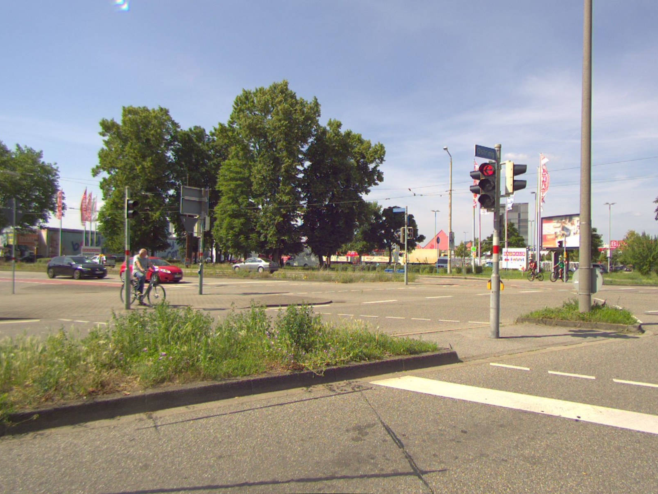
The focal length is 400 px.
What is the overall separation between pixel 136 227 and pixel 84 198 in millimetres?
13469

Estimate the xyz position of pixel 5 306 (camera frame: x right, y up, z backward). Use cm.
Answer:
(-438, -77, -550)

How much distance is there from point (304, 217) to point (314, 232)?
7.18 ft

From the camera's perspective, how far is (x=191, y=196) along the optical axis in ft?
56.0

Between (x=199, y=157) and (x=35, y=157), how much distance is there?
3907 centimetres

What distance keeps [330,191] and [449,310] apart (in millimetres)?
44798

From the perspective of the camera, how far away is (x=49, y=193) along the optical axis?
78498 millimetres

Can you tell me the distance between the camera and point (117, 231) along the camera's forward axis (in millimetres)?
59592

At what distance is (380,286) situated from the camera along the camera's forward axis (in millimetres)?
19438

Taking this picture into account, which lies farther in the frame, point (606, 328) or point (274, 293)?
point (274, 293)

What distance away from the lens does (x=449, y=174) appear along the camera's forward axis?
37208mm

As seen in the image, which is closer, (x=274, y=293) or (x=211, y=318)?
(x=211, y=318)

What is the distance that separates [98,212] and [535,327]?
6770cm

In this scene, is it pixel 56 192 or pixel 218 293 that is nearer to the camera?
pixel 218 293

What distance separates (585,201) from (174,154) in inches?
2316

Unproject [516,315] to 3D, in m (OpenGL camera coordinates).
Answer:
(4.26, -1.49, -9.18)

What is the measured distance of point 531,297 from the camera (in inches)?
575

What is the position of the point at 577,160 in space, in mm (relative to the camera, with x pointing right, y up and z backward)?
(5388, 1800, -8775)

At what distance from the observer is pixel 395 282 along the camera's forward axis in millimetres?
21874

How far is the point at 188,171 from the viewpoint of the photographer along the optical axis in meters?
57.4

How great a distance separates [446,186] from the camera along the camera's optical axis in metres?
37.0

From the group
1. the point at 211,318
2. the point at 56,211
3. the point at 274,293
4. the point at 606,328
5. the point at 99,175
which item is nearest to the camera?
the point at 606,328

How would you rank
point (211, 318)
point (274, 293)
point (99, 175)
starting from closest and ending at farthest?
point (211, 318)
point (274, 293)
point (99, 175)
